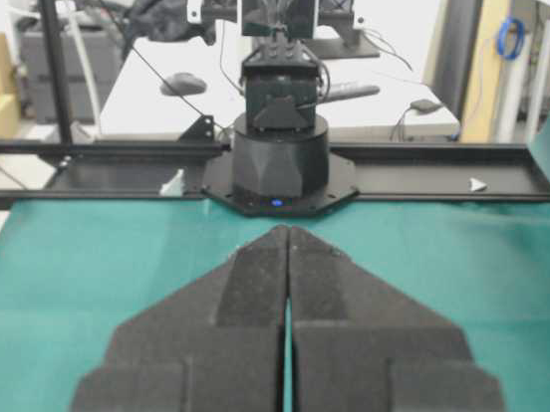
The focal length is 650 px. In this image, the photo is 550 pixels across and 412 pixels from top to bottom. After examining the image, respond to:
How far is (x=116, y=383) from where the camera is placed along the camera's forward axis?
8.0cm

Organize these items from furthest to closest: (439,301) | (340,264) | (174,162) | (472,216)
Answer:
(174,162) → (472,216) → (439,301) → (340,264)

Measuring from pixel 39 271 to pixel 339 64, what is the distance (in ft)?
3.144

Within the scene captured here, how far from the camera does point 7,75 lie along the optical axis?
3333mm

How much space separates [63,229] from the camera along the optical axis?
749 mm

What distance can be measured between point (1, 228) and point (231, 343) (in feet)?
2.392

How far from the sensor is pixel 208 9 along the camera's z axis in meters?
0.662

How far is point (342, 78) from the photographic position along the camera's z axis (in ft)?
4.491

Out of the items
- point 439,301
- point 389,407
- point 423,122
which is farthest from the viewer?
point 423,122

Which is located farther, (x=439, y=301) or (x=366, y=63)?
(x=366, y=63)

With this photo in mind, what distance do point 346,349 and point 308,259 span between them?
3.9 cm

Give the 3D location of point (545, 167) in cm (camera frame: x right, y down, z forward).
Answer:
(33.3, -4.7, 79.2)

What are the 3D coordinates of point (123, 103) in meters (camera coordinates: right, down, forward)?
(-0.276, -0.186, 1.189)

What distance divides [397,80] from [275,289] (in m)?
1.307

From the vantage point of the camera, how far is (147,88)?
1.270 metres

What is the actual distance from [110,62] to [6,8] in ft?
2.513

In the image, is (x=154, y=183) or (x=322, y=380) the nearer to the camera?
(x=322, y=380)

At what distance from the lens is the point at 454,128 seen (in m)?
1.173

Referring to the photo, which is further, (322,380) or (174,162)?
(174,162)

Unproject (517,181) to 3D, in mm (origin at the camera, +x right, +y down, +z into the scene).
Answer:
(333, -34, 883)

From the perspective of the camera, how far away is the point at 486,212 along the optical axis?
2.630 ft

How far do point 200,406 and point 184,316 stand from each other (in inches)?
0.89

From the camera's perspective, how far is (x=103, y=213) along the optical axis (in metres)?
0.784
